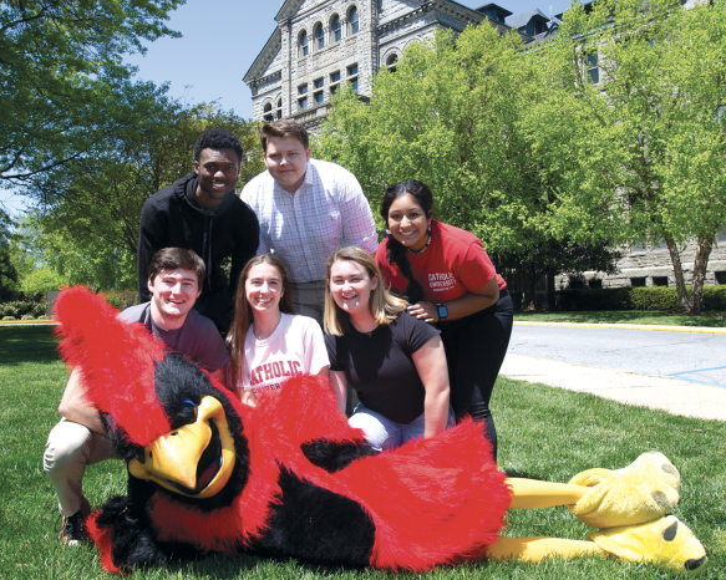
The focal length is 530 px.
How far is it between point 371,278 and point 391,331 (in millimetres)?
318

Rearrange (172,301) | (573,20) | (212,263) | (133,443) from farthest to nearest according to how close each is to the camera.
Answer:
(573,20) → (212,263) → (172,301) → (133,443)

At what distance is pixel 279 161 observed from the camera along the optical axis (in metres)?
3.26

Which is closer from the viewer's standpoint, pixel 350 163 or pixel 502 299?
pixel 502 299

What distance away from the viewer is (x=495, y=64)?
848 inches

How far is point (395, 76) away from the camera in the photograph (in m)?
22.8

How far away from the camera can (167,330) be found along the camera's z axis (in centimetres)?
271

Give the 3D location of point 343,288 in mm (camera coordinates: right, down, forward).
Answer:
(-108, -10, 2854)

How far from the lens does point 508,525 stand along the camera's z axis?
273 cm

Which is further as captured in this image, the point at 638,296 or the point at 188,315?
the point at 638,296

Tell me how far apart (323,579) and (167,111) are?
18.5 metres

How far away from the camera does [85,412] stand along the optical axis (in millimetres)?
2479

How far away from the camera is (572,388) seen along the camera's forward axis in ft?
22.6

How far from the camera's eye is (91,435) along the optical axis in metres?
2.53

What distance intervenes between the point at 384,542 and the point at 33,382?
7903 millimetres

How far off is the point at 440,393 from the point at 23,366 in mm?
10220

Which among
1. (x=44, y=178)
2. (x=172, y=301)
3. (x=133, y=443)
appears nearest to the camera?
(x=133, y=443)

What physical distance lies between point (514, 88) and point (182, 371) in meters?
22.3

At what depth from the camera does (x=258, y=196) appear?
3.52m

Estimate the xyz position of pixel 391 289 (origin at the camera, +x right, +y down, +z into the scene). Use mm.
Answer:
(178, -4, 3273)

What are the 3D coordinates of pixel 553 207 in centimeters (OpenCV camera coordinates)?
(677, -294, 1874)

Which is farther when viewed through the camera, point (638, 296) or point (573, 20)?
point (638, 296)

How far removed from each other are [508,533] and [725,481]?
5.40ft
